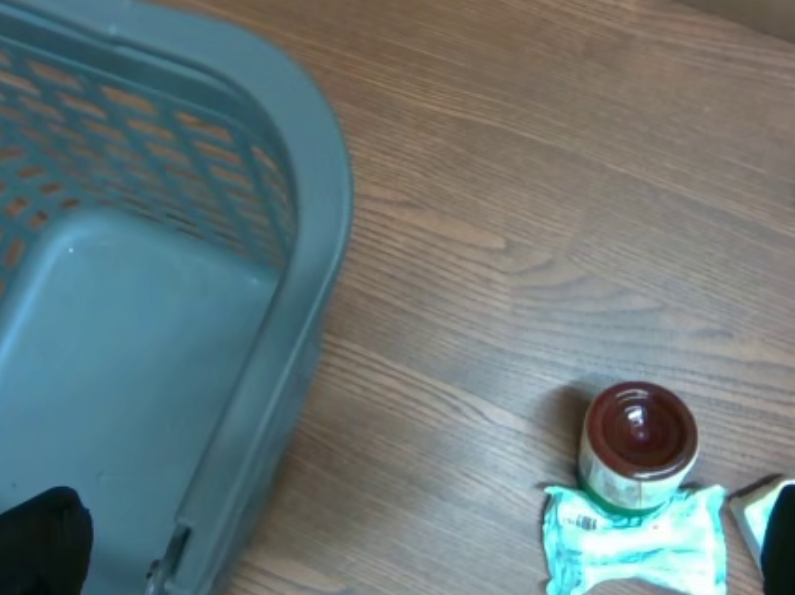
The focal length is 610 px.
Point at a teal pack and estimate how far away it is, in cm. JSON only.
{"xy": [661, 547], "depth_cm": 40.9}
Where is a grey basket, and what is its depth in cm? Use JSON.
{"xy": [79, 178], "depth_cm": 39.6}
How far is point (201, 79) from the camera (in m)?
0.207
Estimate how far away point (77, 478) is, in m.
0.428
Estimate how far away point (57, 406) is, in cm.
43.7
